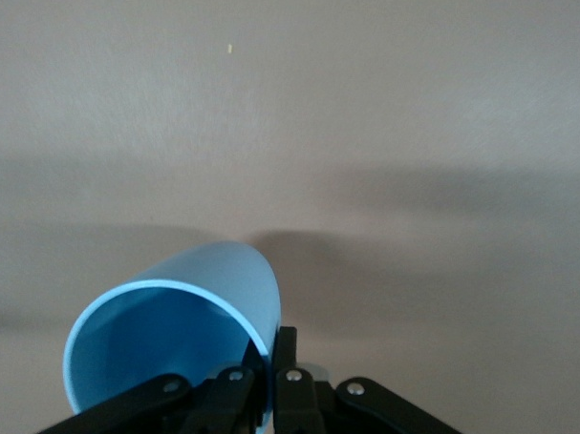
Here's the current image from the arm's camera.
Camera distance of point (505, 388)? 28.7 cm
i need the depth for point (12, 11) 25.8 cm
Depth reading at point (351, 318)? 28.4 cm
